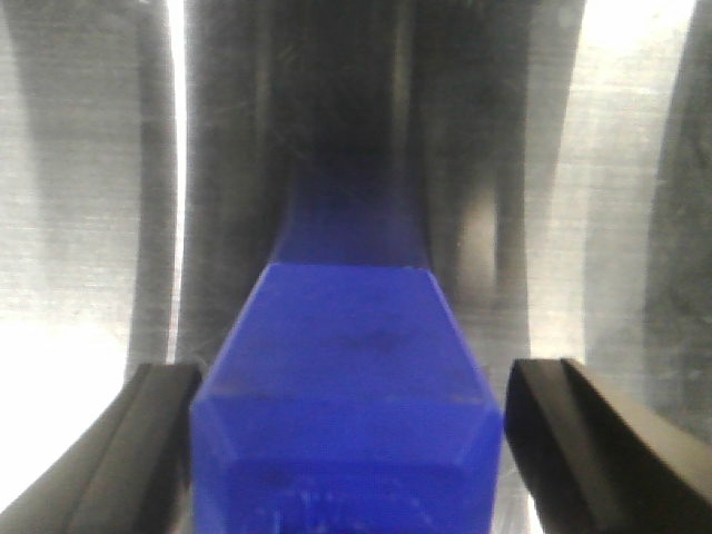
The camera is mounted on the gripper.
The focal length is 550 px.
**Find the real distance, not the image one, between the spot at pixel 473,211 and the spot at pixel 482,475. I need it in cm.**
Approx. 7.7 cm

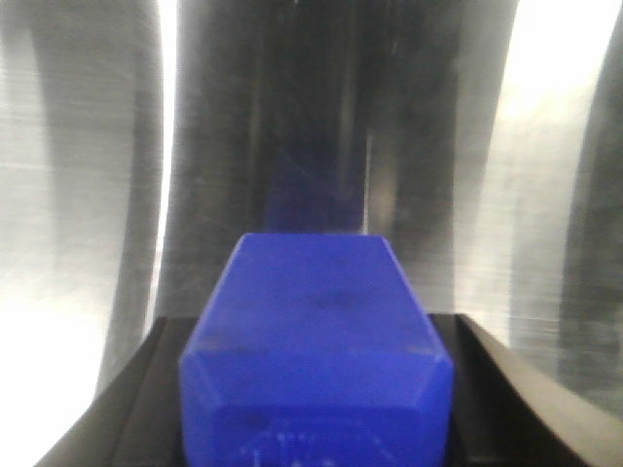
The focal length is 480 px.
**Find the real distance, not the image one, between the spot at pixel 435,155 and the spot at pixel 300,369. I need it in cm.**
Approx. 12.9 cm

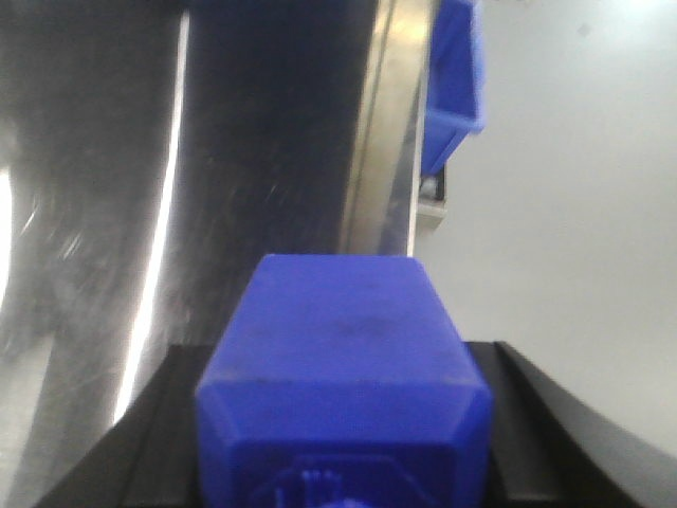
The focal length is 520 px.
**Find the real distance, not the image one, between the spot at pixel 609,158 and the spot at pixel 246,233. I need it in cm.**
Approx. 131.8 cm

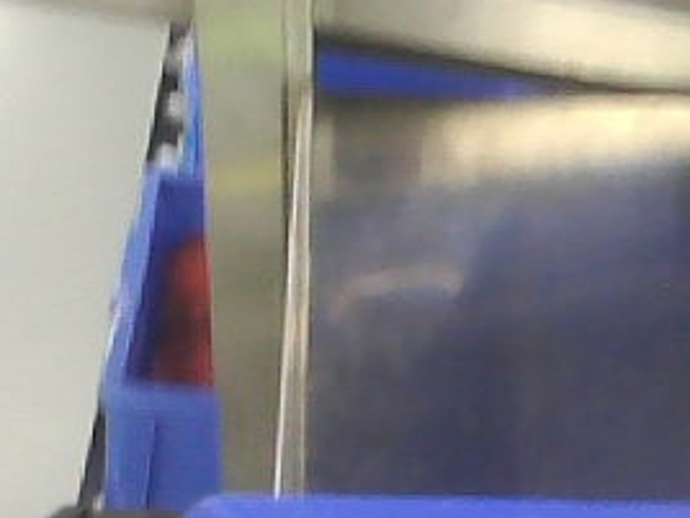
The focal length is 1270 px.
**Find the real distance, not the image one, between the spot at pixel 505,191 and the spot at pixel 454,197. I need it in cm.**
Approx. 2.7 cm

